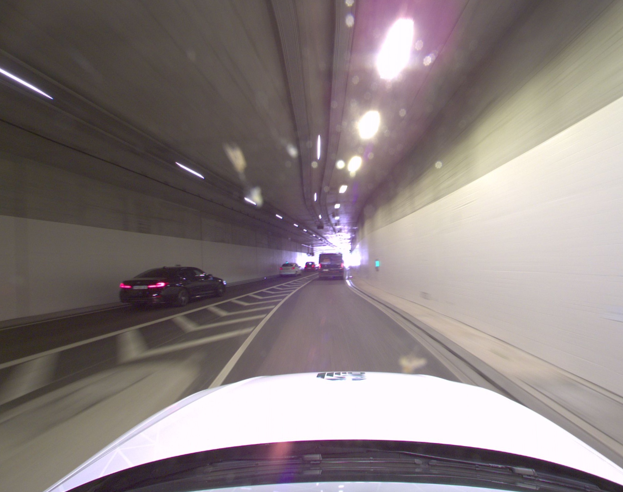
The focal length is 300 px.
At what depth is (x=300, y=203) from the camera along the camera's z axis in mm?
18156

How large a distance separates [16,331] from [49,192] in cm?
506

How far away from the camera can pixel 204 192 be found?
15.1 metres

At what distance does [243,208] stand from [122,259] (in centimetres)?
752

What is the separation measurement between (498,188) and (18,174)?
520 inches

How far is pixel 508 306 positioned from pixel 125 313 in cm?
1070

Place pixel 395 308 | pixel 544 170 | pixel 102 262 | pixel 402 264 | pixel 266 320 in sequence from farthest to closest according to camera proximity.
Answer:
1. pixel 102 262
2. pixel 402 264
3. pixel 395 308
4. pixel 266 320
5. pixel 544 170

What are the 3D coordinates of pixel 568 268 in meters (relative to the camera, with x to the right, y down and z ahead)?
(3.23, 0.27, 3.42)

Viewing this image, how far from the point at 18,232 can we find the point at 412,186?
12318 mm

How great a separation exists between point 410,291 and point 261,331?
5857mm

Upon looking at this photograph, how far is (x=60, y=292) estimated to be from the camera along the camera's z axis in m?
10.9

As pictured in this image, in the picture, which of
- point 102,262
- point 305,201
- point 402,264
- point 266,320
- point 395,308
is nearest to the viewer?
point 266,320

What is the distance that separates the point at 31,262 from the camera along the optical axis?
10.1 m

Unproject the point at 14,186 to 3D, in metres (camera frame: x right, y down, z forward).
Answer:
(-8.86, -1.73, 9.88)

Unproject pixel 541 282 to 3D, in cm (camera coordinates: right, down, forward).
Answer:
(328, 51, 392)

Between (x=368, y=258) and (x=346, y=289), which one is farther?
(x=368, y=258)

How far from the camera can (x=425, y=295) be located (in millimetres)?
8771

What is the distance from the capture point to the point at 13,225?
383 inches

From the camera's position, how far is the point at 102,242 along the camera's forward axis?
41.7ft

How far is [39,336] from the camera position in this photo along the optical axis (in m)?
7.13

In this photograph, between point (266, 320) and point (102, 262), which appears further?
point (102, 262)

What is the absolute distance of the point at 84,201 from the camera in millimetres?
12085

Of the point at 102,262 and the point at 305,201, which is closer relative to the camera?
the point at 102,262
